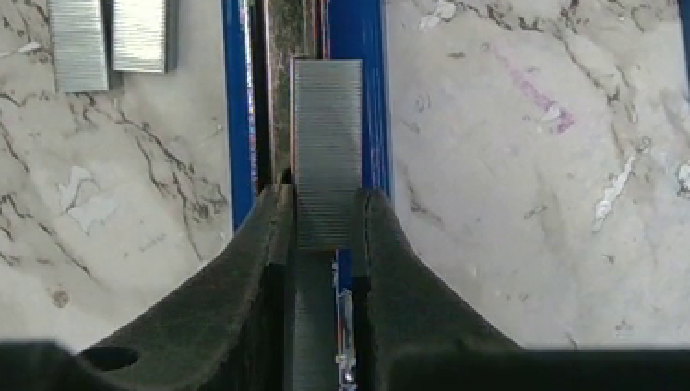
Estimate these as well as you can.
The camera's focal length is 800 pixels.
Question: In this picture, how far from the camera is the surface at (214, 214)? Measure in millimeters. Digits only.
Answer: 188

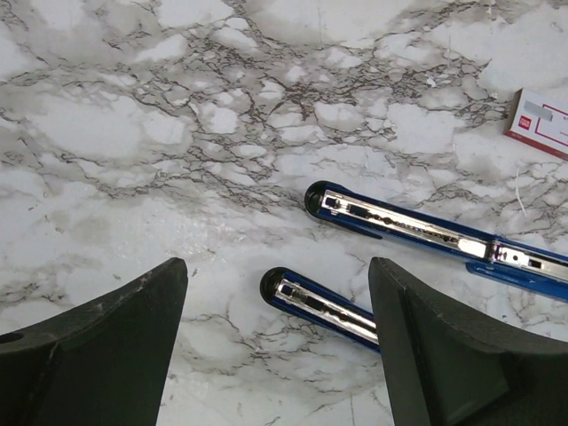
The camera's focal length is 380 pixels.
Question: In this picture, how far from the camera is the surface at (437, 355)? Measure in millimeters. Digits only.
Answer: 80

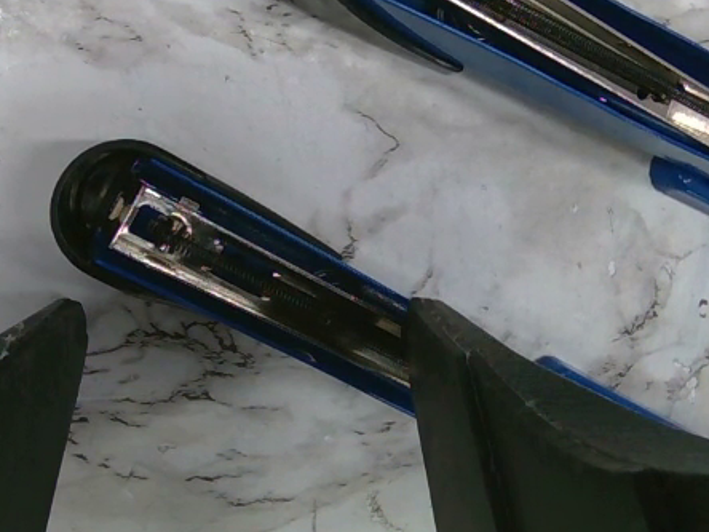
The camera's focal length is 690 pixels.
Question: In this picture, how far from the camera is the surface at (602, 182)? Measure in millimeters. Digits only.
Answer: 200

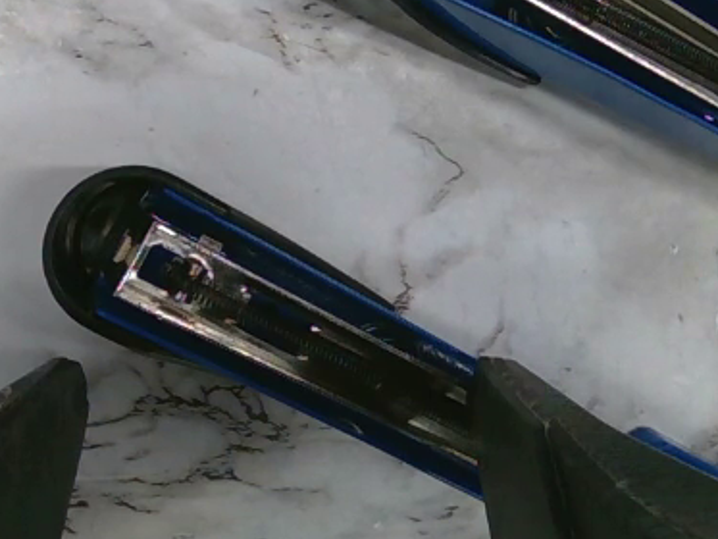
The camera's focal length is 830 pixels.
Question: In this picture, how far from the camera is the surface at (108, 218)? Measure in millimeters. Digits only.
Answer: 129

